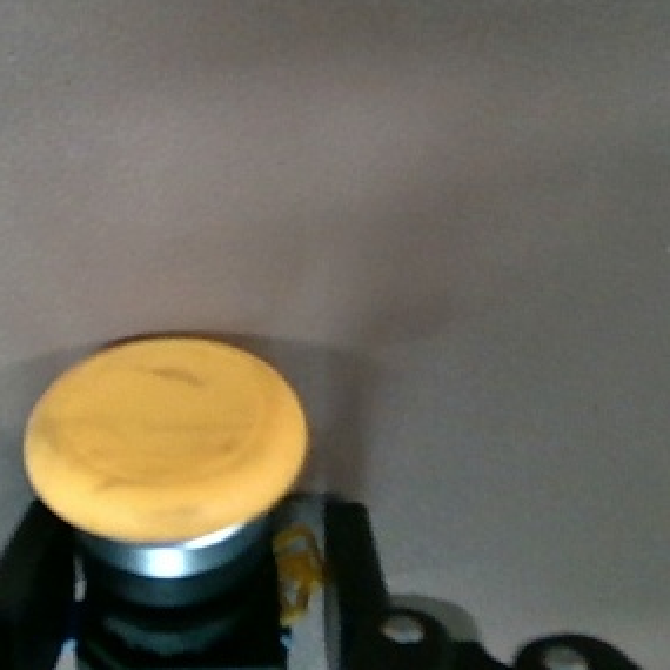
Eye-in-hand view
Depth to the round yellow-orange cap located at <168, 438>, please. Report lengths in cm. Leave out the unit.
12.3

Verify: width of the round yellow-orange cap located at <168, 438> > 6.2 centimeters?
No.

